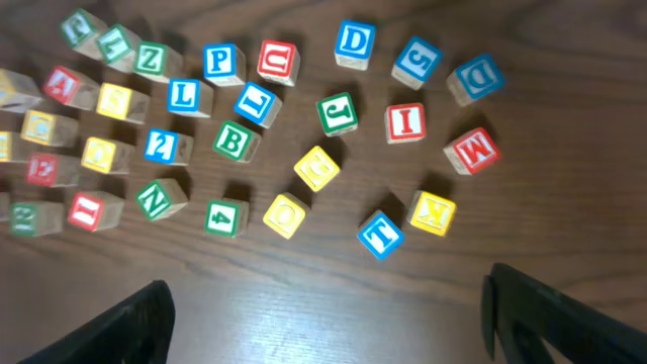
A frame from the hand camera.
The yellow cube at x=284, y=216 has a depth from the camera of 29.3 cm.
The width of the yellow cube at x=284, y=216 is 3.0 cm.
